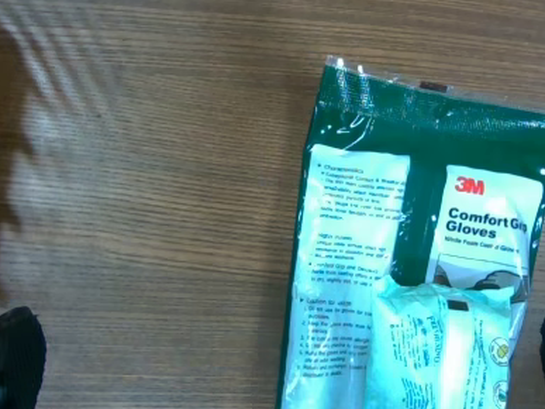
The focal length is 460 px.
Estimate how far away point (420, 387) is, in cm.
20.1
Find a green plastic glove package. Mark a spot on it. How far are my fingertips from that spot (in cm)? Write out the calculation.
Where the fingertips would meet: pixel (300, 332), depth ≈ 9.5 cm
Green plastic glove package: pixel (430, 157), depth ≈ 23.5 cm
Ahead = object depth - fingertip depth = 23.5 - 9.5 = 14.0 cm
Right of the fingertips ≈ 6.5 cm
Down from the fingertips ≈ -4.0 cm
Distance = √(ahead² + right² + down²) = √(14.0² + 6.5² + (-4.0)²) = 15.9 cm
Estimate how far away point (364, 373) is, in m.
0.228
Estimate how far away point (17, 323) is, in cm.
8.4
